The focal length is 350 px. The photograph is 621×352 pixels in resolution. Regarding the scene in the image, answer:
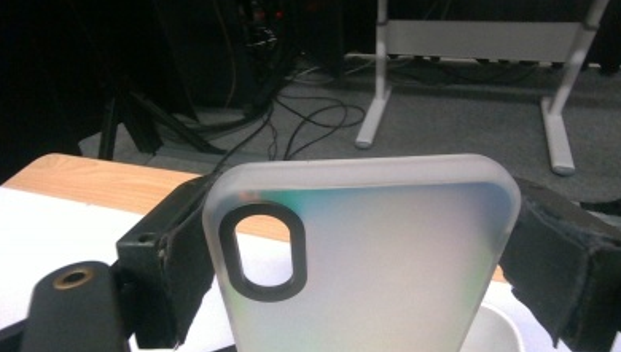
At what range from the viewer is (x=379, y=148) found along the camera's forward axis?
1432 millimetres

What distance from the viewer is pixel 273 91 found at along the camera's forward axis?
1767mm

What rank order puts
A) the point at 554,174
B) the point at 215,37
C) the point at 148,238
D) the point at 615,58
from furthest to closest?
1. the point at 615,58
2. the point at 215,37
3. the point at 554,174
4. the point at 148,238

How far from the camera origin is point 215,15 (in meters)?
1.295

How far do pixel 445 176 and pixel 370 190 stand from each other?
0.60 inches

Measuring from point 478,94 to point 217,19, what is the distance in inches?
48.06

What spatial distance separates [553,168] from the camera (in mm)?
1220

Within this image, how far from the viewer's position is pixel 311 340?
8.9 cm

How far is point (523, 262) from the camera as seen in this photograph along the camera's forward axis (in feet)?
0.265

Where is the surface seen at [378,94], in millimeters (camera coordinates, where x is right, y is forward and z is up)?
(321, 1625, 384)

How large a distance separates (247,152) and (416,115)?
781mm

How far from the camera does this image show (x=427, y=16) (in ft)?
5.297

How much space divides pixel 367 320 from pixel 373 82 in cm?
183.6

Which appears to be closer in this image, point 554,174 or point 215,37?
point 554,174

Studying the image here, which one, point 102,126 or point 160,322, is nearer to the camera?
point 160,322

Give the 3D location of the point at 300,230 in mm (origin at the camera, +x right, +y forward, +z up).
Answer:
(-2, 72, -11)

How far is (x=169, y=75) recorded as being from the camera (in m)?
1.401

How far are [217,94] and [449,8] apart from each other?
114.4 cm

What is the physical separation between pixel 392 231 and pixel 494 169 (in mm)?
24

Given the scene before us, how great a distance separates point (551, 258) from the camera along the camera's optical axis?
71mm

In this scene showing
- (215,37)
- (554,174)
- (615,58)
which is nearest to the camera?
(554,174)

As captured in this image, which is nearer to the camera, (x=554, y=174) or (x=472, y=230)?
(x=472, y=230)

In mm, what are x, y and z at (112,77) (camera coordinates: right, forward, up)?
(-747, 1318, 373)
